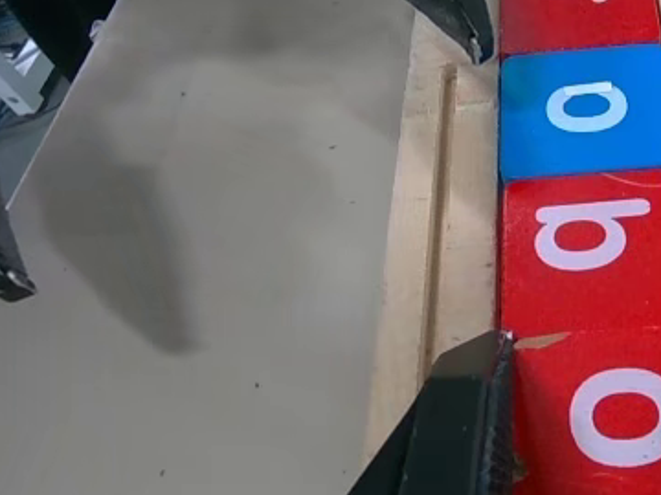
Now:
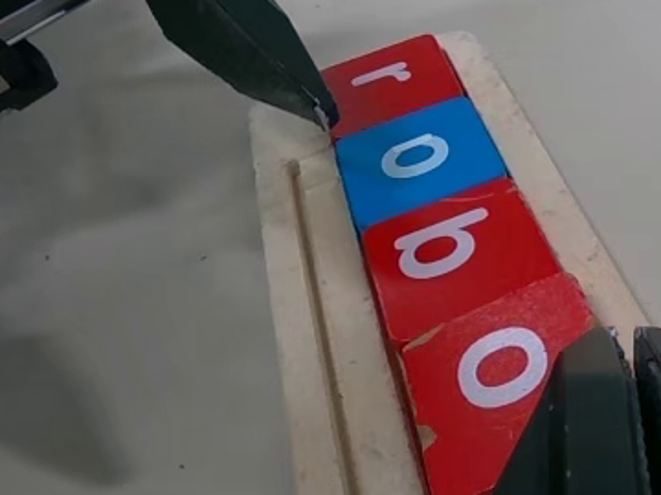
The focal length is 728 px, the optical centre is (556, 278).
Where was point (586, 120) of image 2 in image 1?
out of view
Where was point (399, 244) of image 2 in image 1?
[541, 215]
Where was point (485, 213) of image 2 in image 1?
[647, 208]
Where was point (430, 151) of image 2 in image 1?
[605, 105]
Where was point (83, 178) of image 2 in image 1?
[234, 8]
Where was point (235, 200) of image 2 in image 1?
[381, 88]
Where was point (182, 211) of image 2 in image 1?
[323, 82]
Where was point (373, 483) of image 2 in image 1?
hidden
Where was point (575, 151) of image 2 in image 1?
out of view
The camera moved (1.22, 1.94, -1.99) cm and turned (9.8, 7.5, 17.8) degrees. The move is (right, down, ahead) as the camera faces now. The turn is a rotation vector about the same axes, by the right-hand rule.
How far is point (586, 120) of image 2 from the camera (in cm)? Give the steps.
Match in image 1: out of view, so can't triangulate
Estimated depth ≈ 16.5 cm
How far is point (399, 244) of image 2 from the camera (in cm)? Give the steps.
Match in image 1: (541, 215)
Lens distortion: small
With the camera's turn undone = (541, 215) rotated by (-9.8, -7.5, -17.8) degrees = (447, 361)
Disparity in y = 361 - 244 = 117 px
Pixels from centre = 361 - 278 = 83 px
Depth = (focal length × move down - pixels from centre × move ahead) / disparity = (728 × 1.94 - 83 × (-1.99)) / 117 = (1412.32 - (-165.17)) / 117 = 1577.49 / 117 = 13.5 cm
